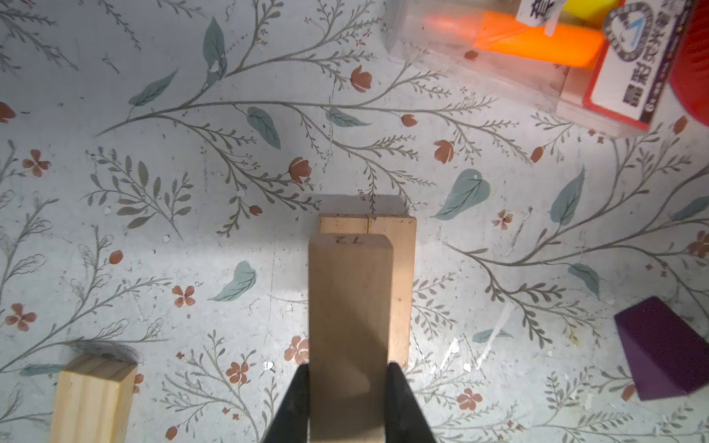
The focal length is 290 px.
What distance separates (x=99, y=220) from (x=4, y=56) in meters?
0.081

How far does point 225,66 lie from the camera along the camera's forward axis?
14.0 centimetres

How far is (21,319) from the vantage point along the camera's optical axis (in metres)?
0.146

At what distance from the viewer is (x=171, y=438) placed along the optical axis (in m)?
0.162

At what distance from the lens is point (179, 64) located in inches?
5.44

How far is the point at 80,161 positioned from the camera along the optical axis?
0.139m

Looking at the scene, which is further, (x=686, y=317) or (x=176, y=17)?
(x=686, y=317)

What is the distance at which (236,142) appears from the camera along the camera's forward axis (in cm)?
14.5

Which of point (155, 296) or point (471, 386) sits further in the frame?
point (471, 386)

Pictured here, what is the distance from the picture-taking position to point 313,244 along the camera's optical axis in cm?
8.2

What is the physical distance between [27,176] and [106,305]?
0.071m

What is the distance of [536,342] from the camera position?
0.175m

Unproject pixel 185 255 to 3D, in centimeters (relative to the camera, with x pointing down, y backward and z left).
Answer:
(1.7, -15.0, 8.9)

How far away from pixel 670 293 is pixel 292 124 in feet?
0.790

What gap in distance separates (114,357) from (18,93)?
0.132 m

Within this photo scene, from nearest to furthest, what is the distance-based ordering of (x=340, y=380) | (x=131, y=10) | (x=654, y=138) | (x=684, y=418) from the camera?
1. (x=340, y=380)
2. (x=131, y=10)
3. (x=654, y=138)
4. (x=684, y=418)

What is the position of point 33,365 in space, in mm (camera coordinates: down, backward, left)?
(72, -150, 172)

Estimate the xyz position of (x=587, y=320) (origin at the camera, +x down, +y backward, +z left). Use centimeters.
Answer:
(5.5, -17.6, -13.9)

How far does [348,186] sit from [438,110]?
0.061 m

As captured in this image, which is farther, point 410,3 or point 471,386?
point 471,386

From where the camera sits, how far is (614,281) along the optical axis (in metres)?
0.175

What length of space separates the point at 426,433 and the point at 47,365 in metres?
0.201

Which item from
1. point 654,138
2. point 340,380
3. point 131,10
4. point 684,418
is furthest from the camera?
point 684,418
